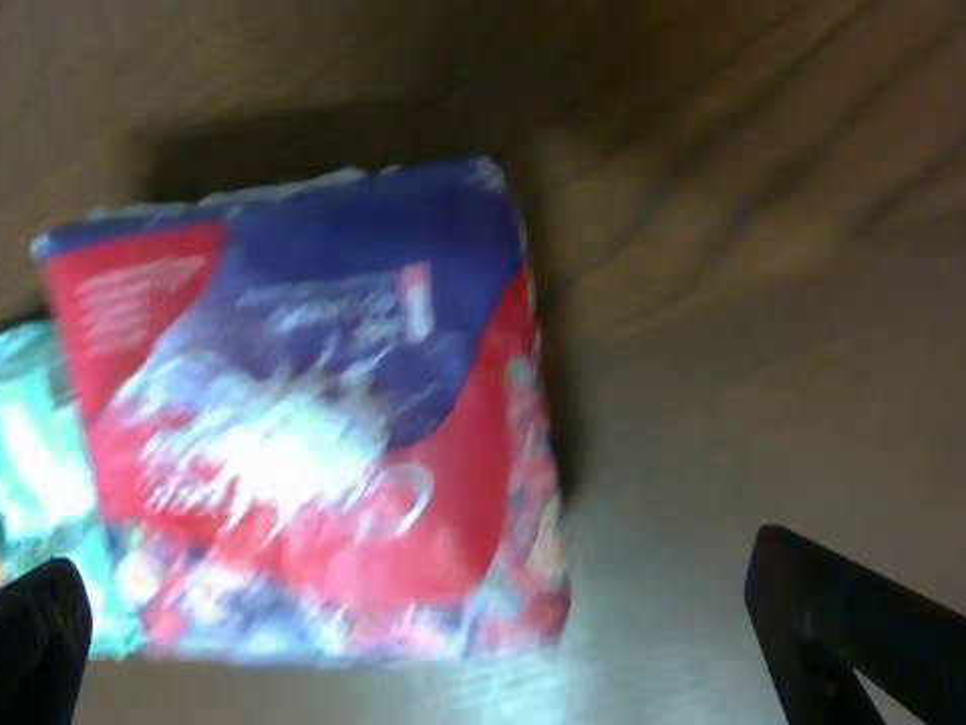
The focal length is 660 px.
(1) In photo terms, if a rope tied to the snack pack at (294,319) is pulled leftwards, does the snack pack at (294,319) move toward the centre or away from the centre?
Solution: away from the centre
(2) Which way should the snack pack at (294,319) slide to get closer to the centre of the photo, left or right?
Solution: right
